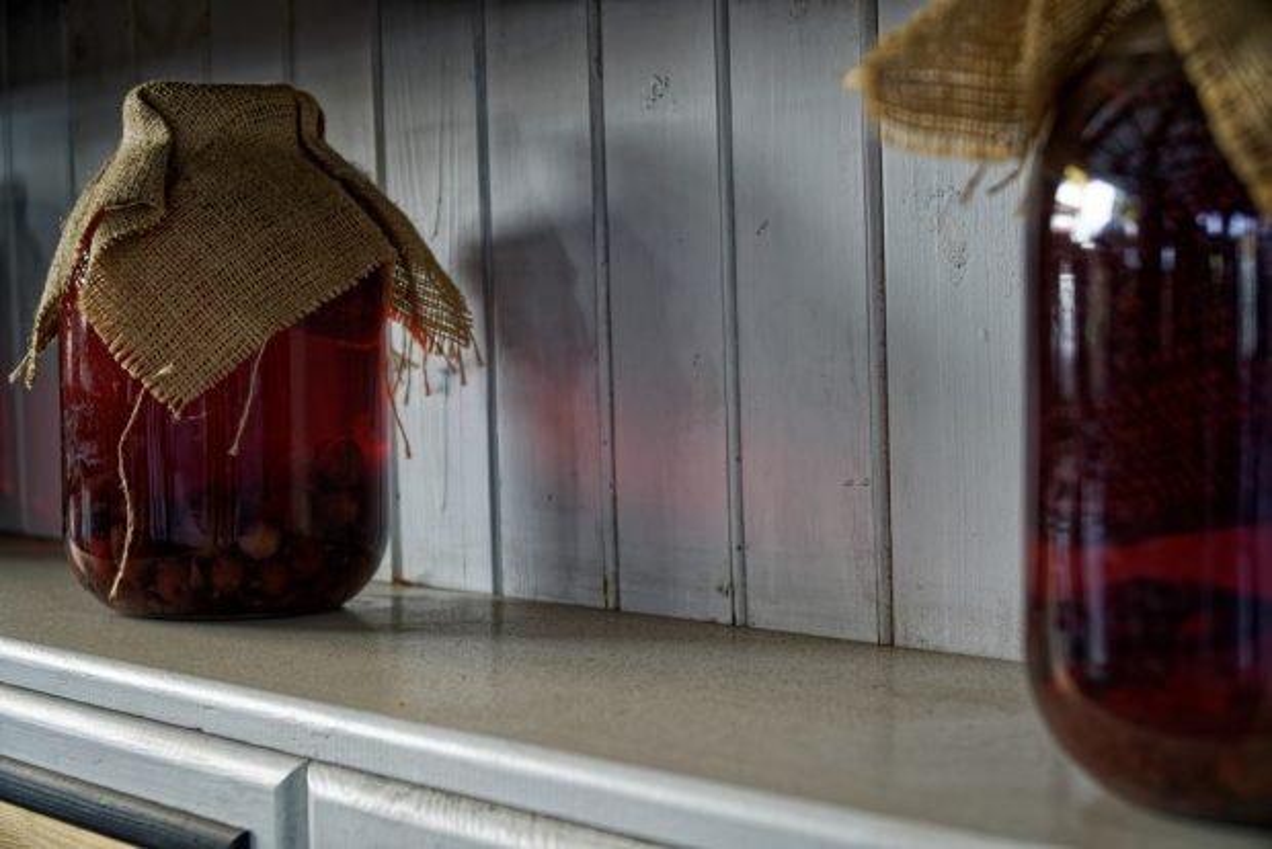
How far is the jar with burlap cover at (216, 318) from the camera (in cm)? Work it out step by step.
Endpoints: (236, 84), (236, 618)
Physical size: about 28.7 cm
Apparent size = 618 - 84 = 534 px
Focal length: about 1690 px
Depth = focal length * physical size / apparent size = 1690 * 28.7 / 534 = 90.8 cm
